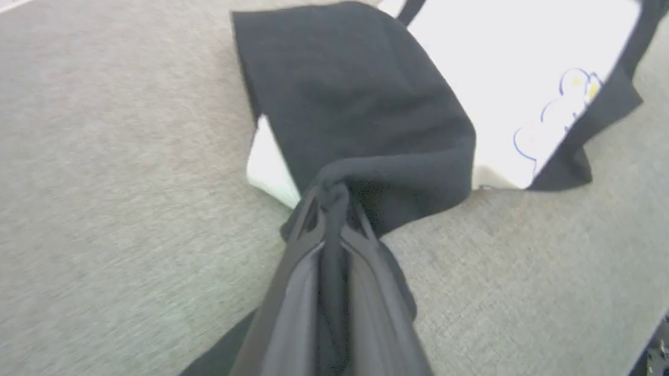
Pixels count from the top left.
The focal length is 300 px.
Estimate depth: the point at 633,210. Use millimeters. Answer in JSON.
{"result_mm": 183}
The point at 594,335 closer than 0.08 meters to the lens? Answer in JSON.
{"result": false}
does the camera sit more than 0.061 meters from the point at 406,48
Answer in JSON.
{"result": true}
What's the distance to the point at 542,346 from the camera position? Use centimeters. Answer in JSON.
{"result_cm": 15.0}
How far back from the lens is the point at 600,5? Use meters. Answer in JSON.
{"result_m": 0.168}
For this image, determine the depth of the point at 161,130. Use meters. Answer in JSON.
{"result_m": 0.159}
